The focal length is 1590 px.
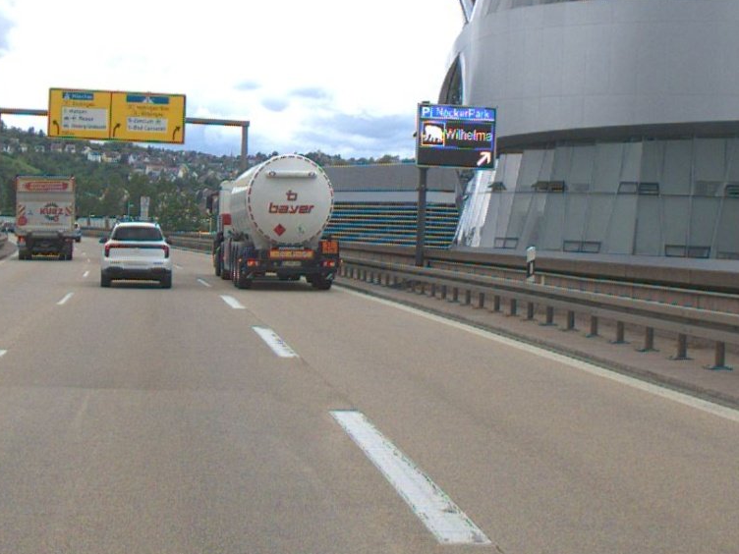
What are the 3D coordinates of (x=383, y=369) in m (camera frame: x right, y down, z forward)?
(0.15, 1.00, 17.95)

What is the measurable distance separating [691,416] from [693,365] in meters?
4.42

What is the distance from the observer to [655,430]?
1278 cm

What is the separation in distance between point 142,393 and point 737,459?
5.88 metres

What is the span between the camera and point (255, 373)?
56.1ft

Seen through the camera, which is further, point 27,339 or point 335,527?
point 27,339

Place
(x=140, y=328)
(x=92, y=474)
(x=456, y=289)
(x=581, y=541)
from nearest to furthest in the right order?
(x=581, y=541) → (x=92, y=474) → (x=140, y=328) → (x=456, y=289)

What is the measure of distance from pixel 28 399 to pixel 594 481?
19.6 ft

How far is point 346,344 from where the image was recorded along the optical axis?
854 inches

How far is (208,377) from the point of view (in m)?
16.5

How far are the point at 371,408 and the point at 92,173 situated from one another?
183ft

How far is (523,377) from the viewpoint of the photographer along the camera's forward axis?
17.2 meters

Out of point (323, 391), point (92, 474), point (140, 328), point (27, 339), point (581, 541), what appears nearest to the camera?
point (581, 541)

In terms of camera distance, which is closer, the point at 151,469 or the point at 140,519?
the point at 140,519

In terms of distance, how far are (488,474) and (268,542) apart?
2759 mm

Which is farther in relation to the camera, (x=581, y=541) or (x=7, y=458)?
(x=7, y=458)

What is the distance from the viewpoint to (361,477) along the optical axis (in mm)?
10040

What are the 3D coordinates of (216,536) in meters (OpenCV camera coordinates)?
(-0.78, 1.26, 8.07)

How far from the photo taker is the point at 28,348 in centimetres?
1953

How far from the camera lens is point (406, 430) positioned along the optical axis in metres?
12.4

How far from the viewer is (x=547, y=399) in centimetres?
1496

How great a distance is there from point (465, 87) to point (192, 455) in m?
32.0

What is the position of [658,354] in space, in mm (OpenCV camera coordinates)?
(3528, 898, 19855)
